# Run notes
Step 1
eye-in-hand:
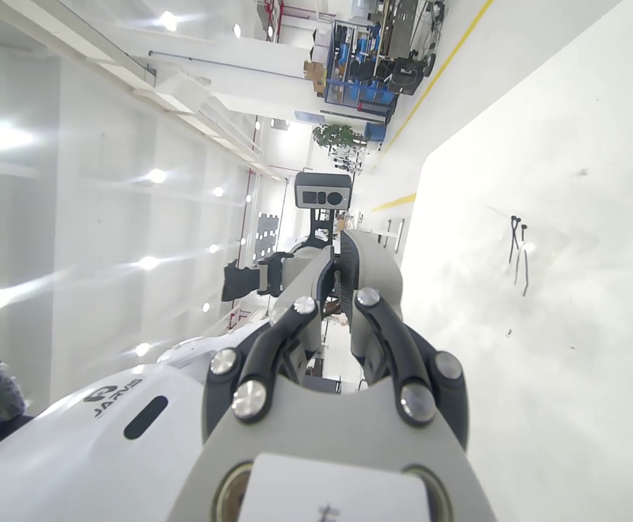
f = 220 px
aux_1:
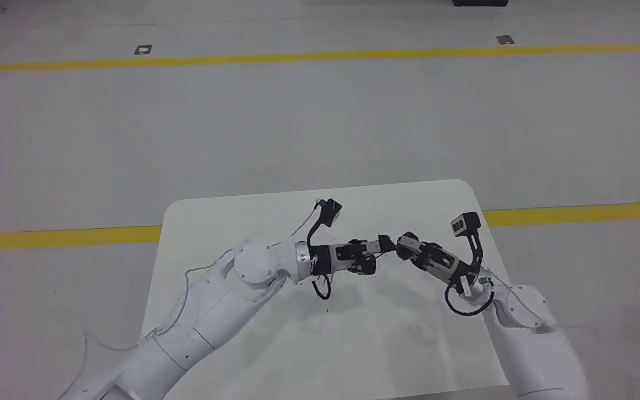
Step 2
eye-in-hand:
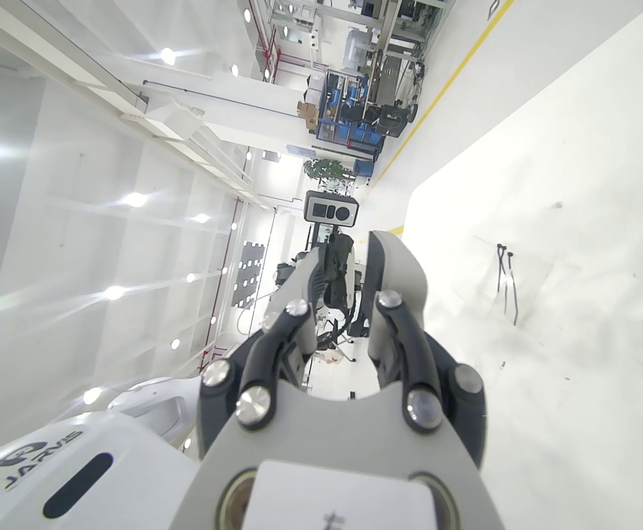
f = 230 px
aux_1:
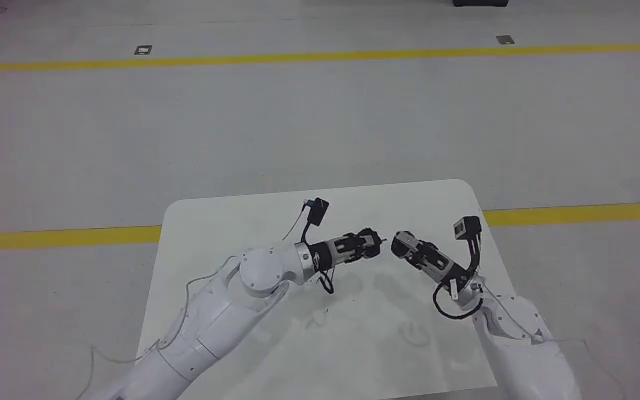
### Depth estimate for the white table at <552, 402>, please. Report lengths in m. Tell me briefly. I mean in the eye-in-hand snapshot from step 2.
Looks like 0.22 m.

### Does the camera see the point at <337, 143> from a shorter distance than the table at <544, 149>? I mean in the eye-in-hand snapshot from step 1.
No.

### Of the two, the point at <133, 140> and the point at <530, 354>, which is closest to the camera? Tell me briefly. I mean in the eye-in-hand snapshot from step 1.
That's the point at <530, 354>.

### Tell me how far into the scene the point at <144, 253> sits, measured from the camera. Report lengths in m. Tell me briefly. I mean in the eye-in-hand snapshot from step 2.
Somewhere near 6.00 m.

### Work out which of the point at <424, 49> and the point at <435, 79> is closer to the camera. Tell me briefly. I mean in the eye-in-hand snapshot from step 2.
Going with the point at <435, 79>.

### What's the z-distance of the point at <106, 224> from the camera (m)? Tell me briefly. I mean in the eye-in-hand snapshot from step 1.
4.96 m.

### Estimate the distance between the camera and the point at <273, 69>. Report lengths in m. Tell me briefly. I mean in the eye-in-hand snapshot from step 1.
5.19 m or so.

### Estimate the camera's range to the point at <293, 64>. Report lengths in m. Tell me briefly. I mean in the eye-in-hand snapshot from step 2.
The camera is 7.65 m from the point at <293, 64>.

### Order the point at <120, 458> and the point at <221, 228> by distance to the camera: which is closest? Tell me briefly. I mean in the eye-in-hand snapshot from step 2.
I'd say the point at <120, 458>.

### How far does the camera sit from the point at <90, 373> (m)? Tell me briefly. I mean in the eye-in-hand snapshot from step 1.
Maybe 4.77 m.

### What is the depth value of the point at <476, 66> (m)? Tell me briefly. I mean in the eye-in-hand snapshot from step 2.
Depth: 1.87 m.

